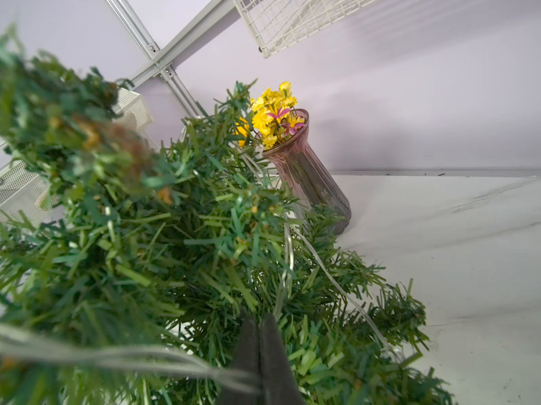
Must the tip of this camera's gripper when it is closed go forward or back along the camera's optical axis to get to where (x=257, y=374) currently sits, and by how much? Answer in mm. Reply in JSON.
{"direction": "back", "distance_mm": 29}

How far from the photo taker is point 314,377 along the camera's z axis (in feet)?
0.384

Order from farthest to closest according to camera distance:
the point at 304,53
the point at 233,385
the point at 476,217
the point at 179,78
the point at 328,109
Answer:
the point at 179,78 → the point at 328,109 → the point at 304,53 → the point at 476,217 → the point at 233,385

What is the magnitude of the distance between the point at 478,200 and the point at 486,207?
0.013 metres

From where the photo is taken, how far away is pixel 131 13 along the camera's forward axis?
0.551m

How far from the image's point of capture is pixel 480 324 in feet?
0.893

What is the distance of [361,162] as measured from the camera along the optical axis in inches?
20.87

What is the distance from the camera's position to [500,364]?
247 millimetres

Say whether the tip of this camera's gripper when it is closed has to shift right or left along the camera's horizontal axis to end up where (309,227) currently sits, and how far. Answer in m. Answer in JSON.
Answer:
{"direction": "right", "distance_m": 0.041}

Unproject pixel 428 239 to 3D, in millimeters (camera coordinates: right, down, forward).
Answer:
(236, 51, 357)

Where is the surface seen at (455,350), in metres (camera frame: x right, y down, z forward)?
(0.203, 0.153, 0.268)

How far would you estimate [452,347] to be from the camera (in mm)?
270

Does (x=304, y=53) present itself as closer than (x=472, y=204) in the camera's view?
No

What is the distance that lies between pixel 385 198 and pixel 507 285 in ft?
0.634

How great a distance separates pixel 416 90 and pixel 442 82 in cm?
3.3

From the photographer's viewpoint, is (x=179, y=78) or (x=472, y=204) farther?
(x=179, y=78)

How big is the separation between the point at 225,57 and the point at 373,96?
1.090 ft

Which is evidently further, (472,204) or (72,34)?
(72,34)

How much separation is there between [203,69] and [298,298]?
0.587 m

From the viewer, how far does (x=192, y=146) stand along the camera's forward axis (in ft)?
0.397

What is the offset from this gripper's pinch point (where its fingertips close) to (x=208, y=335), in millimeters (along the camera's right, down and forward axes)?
(-35, 32, 50)

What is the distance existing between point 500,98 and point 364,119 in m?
0.183

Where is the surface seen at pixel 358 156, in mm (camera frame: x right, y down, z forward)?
(195, -98, 522)

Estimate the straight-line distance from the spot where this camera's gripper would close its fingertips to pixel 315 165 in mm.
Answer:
311

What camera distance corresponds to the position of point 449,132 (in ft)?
1.286

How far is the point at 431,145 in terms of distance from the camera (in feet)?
1.385

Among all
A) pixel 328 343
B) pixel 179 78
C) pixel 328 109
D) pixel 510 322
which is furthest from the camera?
pixel 179 78
